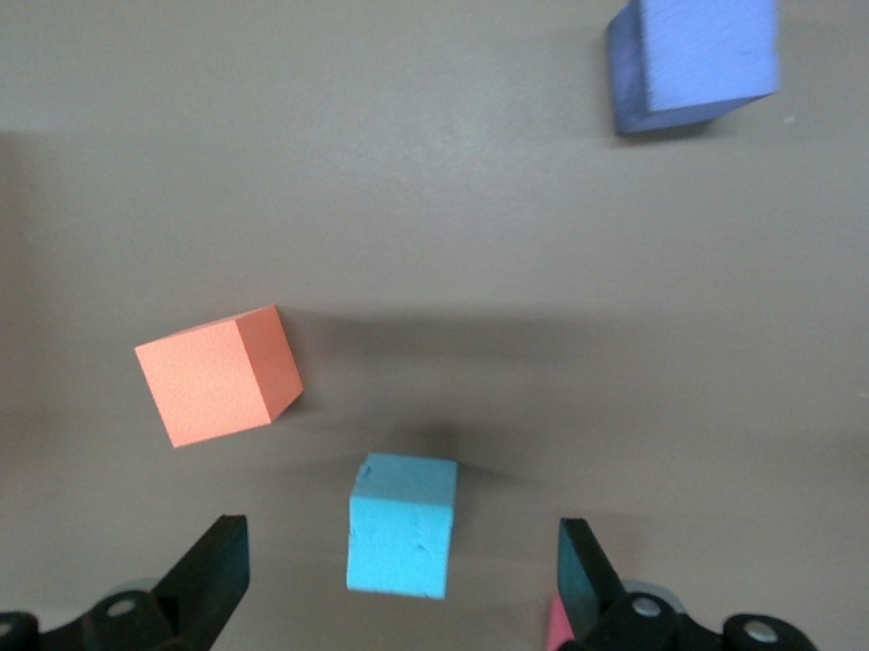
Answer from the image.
- tool-frame move to the blue block seen at (689, 60): 5.0 inches to the right, 7.1 inches up, 3.8 inches forward
